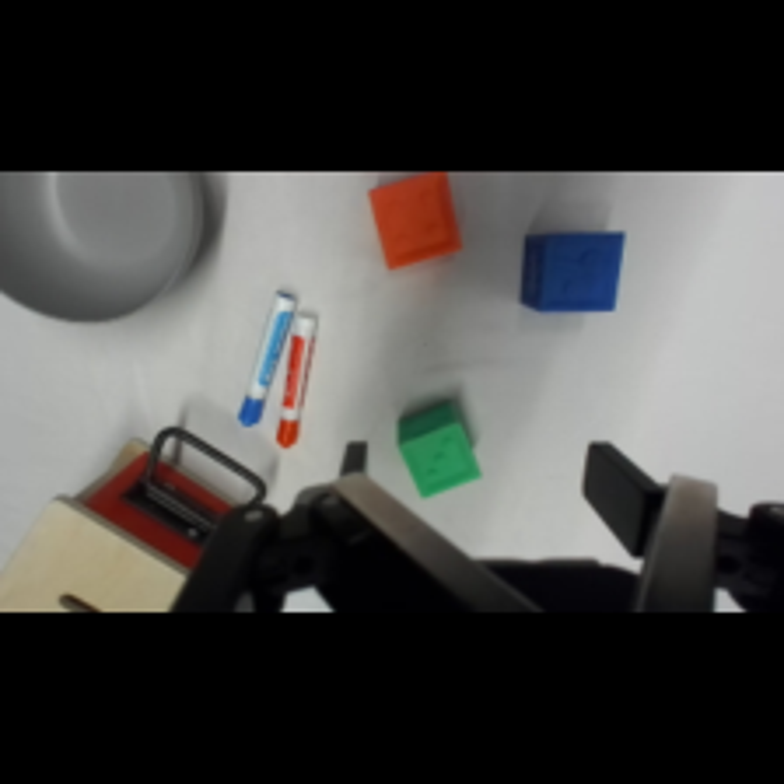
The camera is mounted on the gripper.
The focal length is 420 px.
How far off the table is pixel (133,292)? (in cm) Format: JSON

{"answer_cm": 1.8}

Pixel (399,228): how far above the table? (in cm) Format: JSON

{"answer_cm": 4.7}

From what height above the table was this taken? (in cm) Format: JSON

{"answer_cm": 36.4}

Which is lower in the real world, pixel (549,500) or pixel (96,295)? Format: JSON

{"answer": "pixel (549,500)"}

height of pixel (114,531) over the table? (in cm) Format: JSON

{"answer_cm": 9.8}

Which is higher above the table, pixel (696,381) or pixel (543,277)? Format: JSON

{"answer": "pixel (543,277)"}

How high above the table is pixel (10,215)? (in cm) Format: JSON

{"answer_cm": 1.9}

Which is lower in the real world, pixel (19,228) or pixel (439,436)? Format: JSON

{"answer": "pixel (19,228)"}

